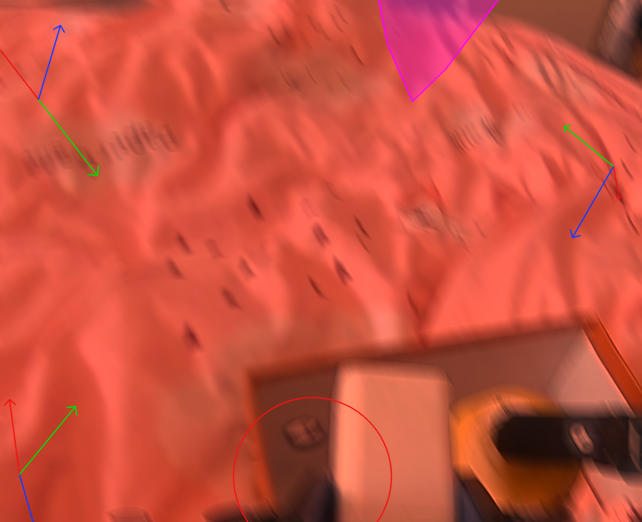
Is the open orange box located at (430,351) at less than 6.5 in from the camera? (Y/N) N
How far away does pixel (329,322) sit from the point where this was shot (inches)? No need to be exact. 17 in
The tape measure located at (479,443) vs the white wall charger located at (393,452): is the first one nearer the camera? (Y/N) N
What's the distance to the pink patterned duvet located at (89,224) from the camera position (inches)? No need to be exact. 20 in
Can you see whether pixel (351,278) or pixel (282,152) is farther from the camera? Pixel (282,152)
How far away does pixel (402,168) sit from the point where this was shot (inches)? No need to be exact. 25 in
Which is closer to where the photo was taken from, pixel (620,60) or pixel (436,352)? Pixel (436,352)
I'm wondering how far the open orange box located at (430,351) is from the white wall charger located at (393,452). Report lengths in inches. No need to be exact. 7 in
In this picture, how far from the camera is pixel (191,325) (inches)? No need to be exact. 15 in
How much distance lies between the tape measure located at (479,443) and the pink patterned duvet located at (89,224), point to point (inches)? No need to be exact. 17 in
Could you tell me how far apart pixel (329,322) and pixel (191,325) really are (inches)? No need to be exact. 4 in
